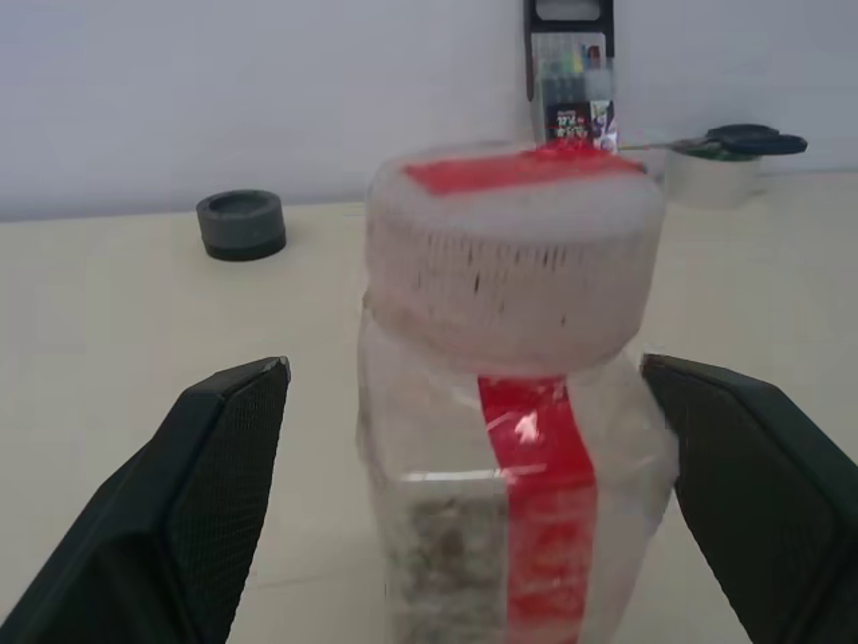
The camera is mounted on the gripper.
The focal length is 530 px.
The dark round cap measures 6.0 cm across.
